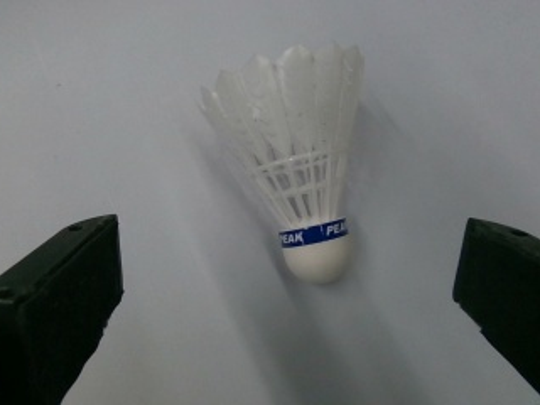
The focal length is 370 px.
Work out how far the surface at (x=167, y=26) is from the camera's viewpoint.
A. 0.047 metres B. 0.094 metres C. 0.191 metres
C

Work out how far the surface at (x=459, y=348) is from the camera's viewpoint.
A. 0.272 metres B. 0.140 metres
B

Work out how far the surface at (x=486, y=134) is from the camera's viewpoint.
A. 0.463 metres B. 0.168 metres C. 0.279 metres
B

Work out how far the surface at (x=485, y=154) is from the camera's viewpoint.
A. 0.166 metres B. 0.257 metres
A

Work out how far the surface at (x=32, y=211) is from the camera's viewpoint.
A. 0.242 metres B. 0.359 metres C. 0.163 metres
C

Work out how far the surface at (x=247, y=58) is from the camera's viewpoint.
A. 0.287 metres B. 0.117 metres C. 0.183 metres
C

